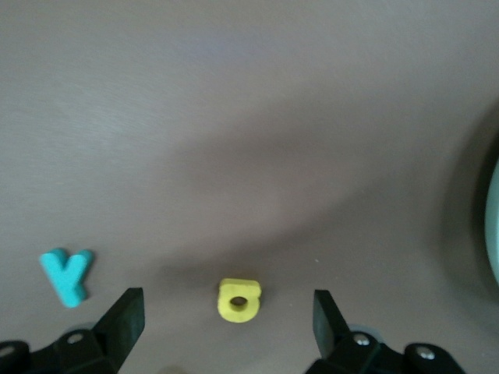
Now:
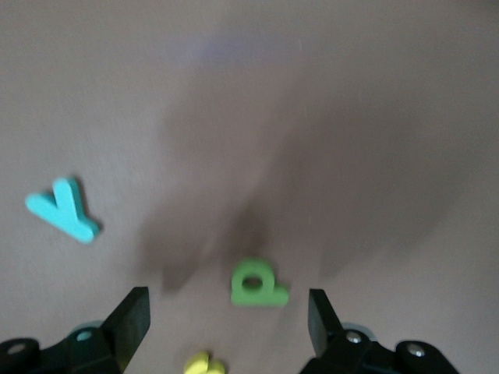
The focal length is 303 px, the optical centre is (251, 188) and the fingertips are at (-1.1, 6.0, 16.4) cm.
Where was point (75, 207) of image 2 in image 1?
[78, 274]
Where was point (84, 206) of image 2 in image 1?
[85, 273]
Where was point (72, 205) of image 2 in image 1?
[78, 271]
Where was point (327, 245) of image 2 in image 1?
out of view
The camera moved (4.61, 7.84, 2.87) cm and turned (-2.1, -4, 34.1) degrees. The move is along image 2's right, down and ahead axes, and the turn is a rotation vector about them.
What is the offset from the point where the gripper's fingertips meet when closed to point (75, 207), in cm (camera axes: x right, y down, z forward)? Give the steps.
Same point in image 1: (78, 274)
Lens distortion: small
Corrected for the turn = (78, 274) rotated by (2.1, 4, -34.1) degrees = (176, 333)
Shift in y = 333 - 207 = 126 px
Pixels from centre = 333 - 188 = 145 px
Depth = (focal length * move down - pixels from centre * move ahead) / shift = (303 * 7.84 - 145 * 2.87) / 126 = (2375.52 - 416.15) / 126 = 1959.37 / 126 = 15.6 cm
Right of the camera = (x - centre x) * depth / focal length = (75 - 251) * 15.6 / 303 = -9.1 cm
Down from the camera = (y - centre y) * depth / focal length = (207 - 188) * 15.6 / 303 = 1.0 cm
From the fingertips = (right, down, depth) - fingertips = (-9.1, 1.0, 15.6) - (-1.1, 6.0, 16.4) = (-8.0, -5.0, -0.8) cm
If I closed now, would that point be between the fingertips? no
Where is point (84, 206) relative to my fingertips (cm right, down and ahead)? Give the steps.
Same point in image 1: (85, 273)
Lens distortion: small
Corrected for the turn = (85, 273) rotated by (2.1, 4, -34.1) degrees = (181, 329)
Shift in y = 329 - 206 = 123 px
Pixels from centre = 329 - 188 = 141 px
Depth = (focal length * move down - pixels from centre * move ahead) / shift = (303 * 7.84 - 141 * 2.87) / 123 = (2375.52 - 404.67) / 123 = 1970.85 / 123 = 16.0 cm
Right of the camera = (x - centre x) * depth / focal length = (84 - 251) * 16.0 / 303 = -8.8 cm
Down from the camera = (y - centre y) * depth / focal length = (206 - 188) * 16.0 / 303 = 1.0 cm
From the fingertips = (right, down, depth) - fingertips = (-8.8, 1.0, 16.0) - (-1.1, 6.0, 16.4) = (-7.7, -5.0, -0.4) cm
If I closed now, would that point be between the fingertips? no
